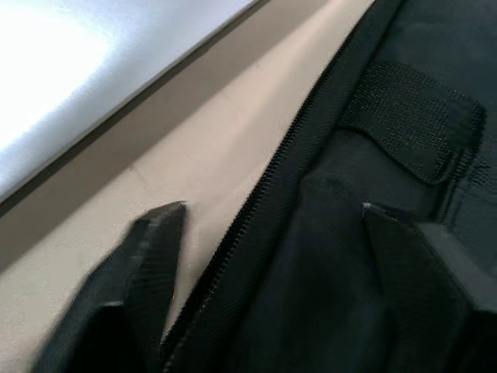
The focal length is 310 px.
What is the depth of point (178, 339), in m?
0.08
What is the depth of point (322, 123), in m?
0.12
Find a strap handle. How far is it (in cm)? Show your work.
Pixel: (419, 116)
Endpoints: (357, 89), (472, 155)
Size in the image = √((472 - 357)² + (155 - 89)²) = 133 px
True size ≈ 5.2 cm
Distance = focal length × true size / size in the image = 310 × 5.2 / 133 = 12.1 cm
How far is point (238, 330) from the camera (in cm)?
9.3
